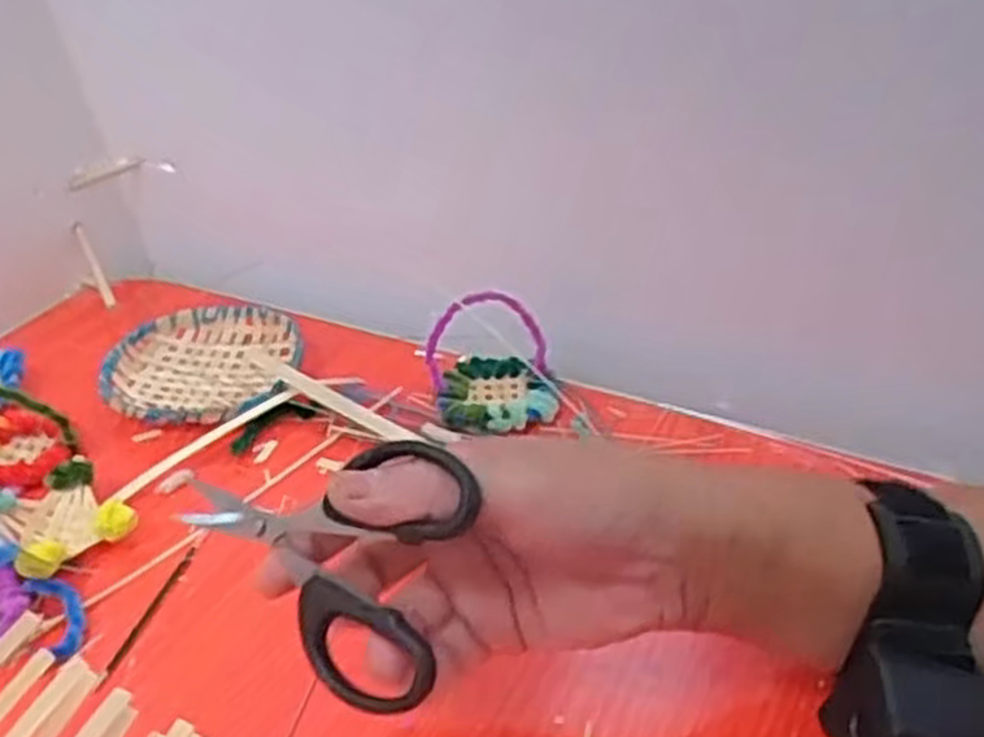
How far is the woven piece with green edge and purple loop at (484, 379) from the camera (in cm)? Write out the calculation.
Edge pixels: (492, 290), (492, 433)
True size parallel to the image plane ≈ 7.7 cm
Size in pixels = 433 - 290 = 143 px
Focal length ≈ 990 px
Depth = focal length × true size / size in pixels = 990 × 7.7 / 143 = 53.3 cm
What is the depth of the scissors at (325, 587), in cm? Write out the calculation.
Edge pixels: (180, 516), (478, 516)
True size parallel to the image plane ≈ 9.4 cm
Size in pixels = 478 - 180 = 298 px
Depth = focal length × true size / size in pixels = 990 × 9.4 / 298 = 31.2 cm
